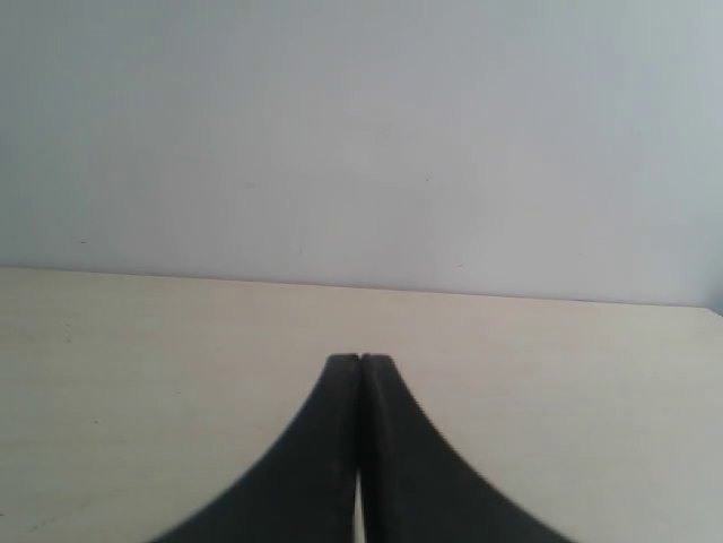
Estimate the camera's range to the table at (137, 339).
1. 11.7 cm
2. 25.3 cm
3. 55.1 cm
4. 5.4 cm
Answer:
3
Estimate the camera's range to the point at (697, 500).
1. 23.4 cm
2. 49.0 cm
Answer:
2
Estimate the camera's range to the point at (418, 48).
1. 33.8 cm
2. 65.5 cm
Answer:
2
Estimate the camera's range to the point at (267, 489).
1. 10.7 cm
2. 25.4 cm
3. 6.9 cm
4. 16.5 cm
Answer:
3
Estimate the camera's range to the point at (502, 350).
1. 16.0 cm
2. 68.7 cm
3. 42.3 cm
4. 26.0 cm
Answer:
2
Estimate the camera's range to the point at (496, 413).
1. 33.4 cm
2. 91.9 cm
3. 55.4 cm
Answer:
3
